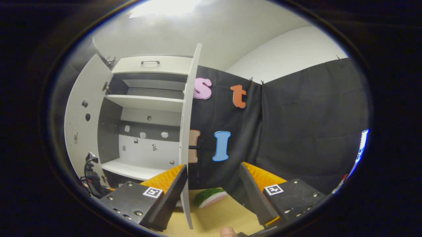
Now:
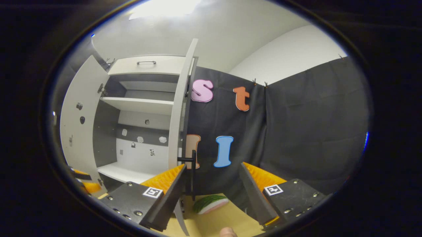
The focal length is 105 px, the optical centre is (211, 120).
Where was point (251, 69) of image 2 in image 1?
[247, 68]
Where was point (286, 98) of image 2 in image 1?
[281, 96]
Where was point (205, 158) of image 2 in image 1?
[204, 152]
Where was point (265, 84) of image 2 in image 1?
[262, 82]
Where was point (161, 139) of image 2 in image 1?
[163, 134]
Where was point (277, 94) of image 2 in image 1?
[273, 92]
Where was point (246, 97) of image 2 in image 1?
[242, 95]
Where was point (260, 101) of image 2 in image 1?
[256, 99]
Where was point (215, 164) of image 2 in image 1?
[213, 158]
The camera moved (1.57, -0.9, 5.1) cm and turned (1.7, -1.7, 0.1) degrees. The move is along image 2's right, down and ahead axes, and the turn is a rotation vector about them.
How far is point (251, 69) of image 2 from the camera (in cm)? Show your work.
In image 1: (247, 68)
Lens distortion: too large to triangulate
Estimated depth: about 124.5 cm
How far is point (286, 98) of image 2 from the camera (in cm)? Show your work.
In image 1: (281, 96)
Lens distortion: too large to triangulate
Estimated depth: about 72.2 cm
